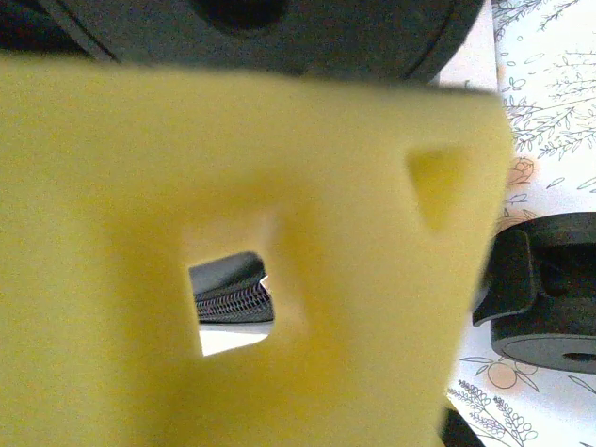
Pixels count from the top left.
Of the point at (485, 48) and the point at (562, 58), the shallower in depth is the point at (562, 58).
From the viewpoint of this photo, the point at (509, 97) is twenty-two centimetres away.
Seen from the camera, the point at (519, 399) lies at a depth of fifteen centimetres.
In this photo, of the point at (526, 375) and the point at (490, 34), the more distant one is the point at (490, 34).
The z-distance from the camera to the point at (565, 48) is twenty-one centimetres.
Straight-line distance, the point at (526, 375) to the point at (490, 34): twenty-three centimetres.
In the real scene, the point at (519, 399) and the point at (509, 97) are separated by seventeen centimetres, point to point.
